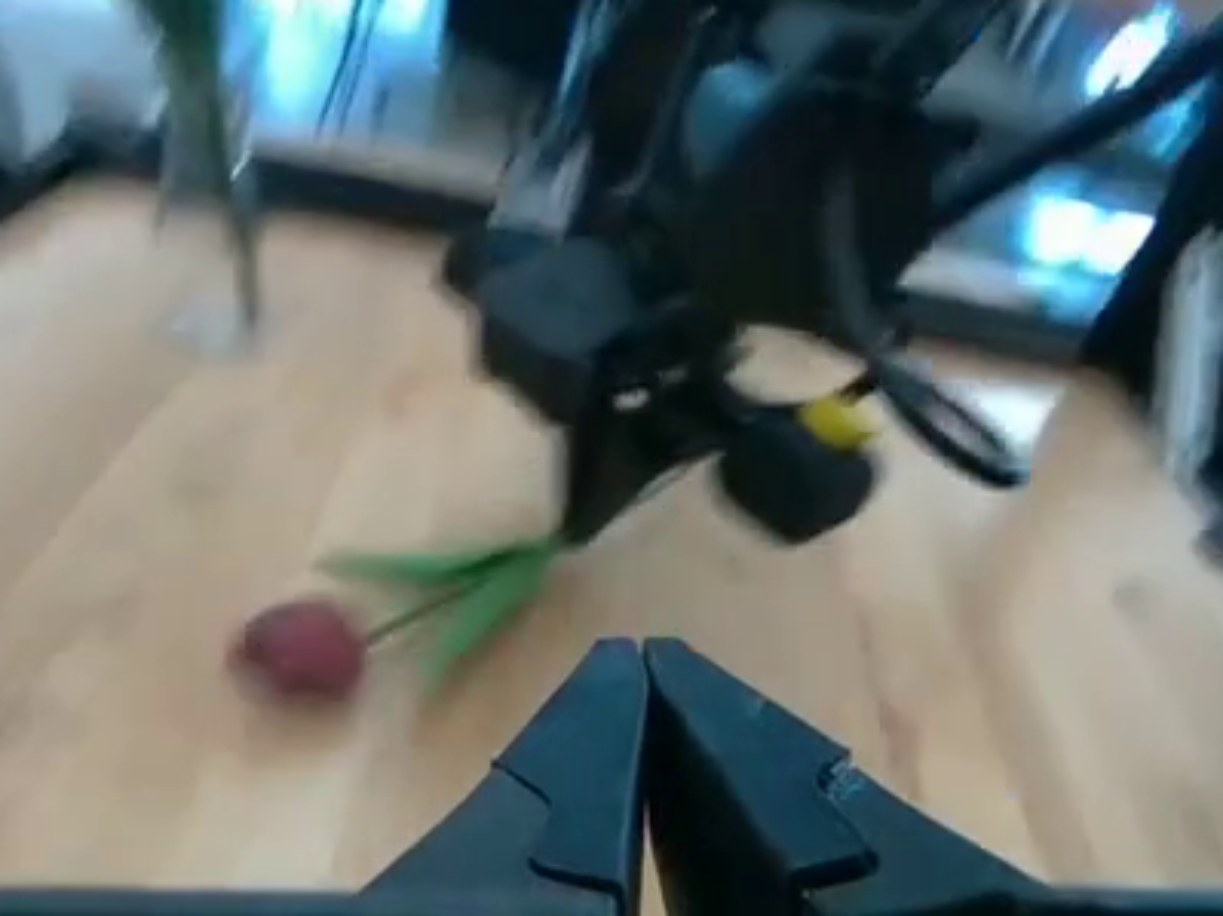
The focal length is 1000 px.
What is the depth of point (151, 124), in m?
0.716
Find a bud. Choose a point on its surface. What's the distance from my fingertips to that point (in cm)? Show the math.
Where the fingertips would meet: at (639, 701), depth ≈ 11.0 cm
Bud: at (295, 647), depth ≈ 34.5 cm
Ahead = object depth - fingertip depth = 34.5 - 11.0 = 23.5 cm
Right of the fingertips ≈ -9.7 cm
Down from the fingertips ≈ 2.3 cm
Distance = √(ahead² + right² + down²) = √(23.5² + (-9.7)² + 2.3²) = 25.5 cm
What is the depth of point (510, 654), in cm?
38.2
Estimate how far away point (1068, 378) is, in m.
0.690
